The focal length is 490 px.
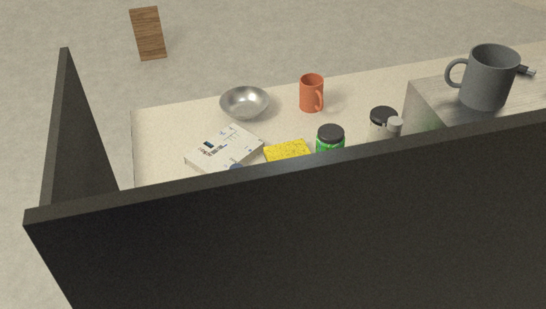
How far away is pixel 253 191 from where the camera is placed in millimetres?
484

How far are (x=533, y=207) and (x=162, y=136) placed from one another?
927 mm

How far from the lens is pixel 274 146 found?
4.010 ft

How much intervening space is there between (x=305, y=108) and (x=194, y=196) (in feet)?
2.992

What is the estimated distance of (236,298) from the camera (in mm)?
608

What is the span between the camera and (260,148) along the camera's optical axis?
4.041 feet

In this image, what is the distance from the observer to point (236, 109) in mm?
1372

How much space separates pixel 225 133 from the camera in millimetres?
1259

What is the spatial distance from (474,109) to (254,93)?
25.06 inches

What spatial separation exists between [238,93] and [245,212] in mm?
924

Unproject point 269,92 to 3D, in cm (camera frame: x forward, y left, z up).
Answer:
(143.2, 1.0, 18.3)

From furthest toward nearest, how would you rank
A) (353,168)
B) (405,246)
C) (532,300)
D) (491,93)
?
(491,93)
(532,300)
(405,246)
(353,168)

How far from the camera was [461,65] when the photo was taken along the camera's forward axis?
1.505 m

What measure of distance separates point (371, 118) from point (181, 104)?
0.559 m

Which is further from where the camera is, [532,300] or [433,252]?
[532,300]

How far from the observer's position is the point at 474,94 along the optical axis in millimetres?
922

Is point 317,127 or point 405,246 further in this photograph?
point 317,127

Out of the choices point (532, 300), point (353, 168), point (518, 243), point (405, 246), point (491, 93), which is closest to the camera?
point (353, 168)

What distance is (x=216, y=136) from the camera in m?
1.250

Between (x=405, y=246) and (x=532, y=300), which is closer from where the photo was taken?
(x=405, y=246)

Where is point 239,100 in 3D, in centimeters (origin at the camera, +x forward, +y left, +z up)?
(139.3, 9.5, 15.6)

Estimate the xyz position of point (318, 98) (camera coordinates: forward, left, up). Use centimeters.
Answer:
(132.5, -12.4, 15.3)

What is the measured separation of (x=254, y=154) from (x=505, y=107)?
578 mm
